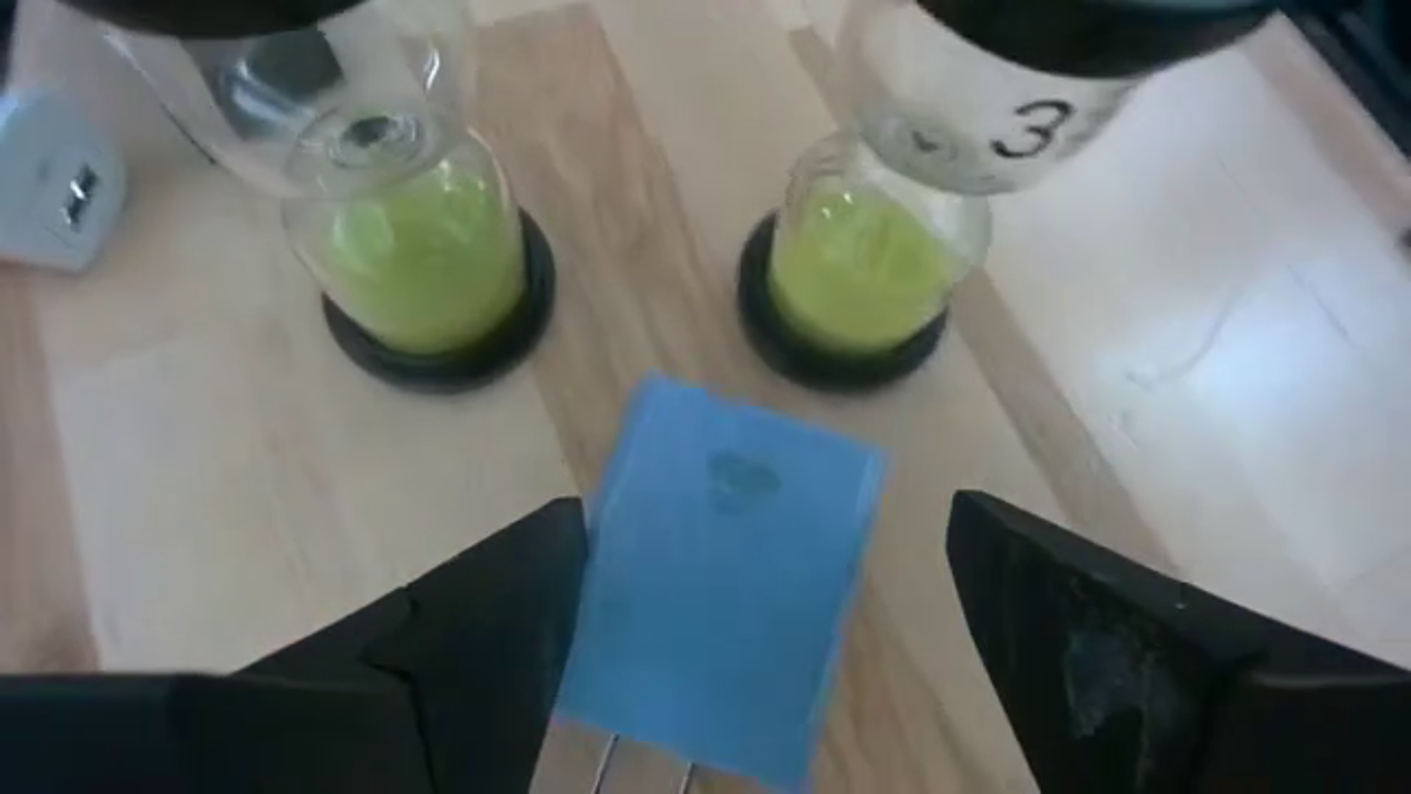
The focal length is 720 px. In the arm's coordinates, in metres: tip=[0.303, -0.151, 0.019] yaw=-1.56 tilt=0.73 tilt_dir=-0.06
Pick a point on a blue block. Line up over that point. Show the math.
Blue block: at (717, 561)
Where the gripper would land: (754, 560)
Gap right in the picture: about -0.008 m
Gap up in the picture: about -0.003 m
Picture right, in the arm's axes = (cos(yaw), sin(yaw)) = (cos(-1.56), sin(-1.56)) = (0.011, -1.000)
Picture up, in the arm's axes = (-sin(yaw), cos(yaw)) = (1.000, 0.011)
Move = gap right * picture right + gap up * picture up = -0.008 * (0.011, -1.000) + (-0.003) * (1.000, 0.011) = (-0.003, 0.008) m
New position = tip + move = (0.303, -0.151) + (-0.003, 0.008) = (0.300, -0.143) m
Distance to move = sqrt((-0.003)^2 + 0.008^2) = 0.009 m
Already lined up (within 0.02 m)? 0.009 < 0.02, so yes
